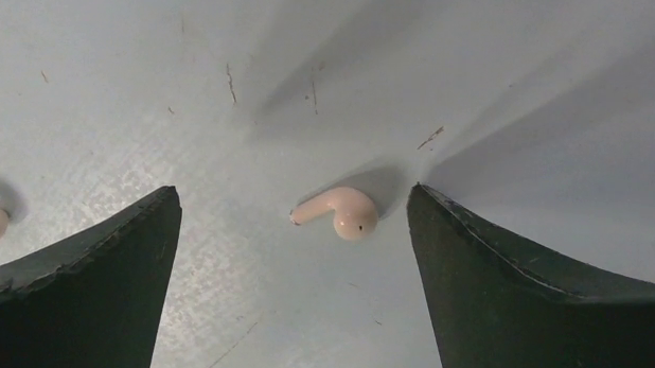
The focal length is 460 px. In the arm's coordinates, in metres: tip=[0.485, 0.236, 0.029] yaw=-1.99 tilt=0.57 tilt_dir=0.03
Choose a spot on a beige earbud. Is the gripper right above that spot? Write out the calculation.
Beige earbud: pixel (356, 218)
Going straight down, the gripper lands at: (304, 178)
Offset right in the picture ≈ 0.019 m
Offset up in the picture ≈ -0.011 m
Picture right, in the arm's axes = (cos(yaw), sin(yaw)) = (cos(-1.99), sin(-1.99)) = (-0.407, -0.913)
Picture up, in the arm's axes = (-sin(yaw), cos(yaw)) = (0.913, -0.407)
Move = offset right × picture right + offset up × picture up = 0.019 × (-0.407, -0.913) + (-0.011) × (0.913, -0.407) = (-0.018, -0.013) m
Goal = tip + move = (0.485, 0.236) + (-0.018, -0.013) = (0.467, 0.223) m
Length of the move = √((-0.018)² + (-0.013)²) = 0.022 m
Lined up (within 0.02 m)? 0.022 ≥ 0.02, so no
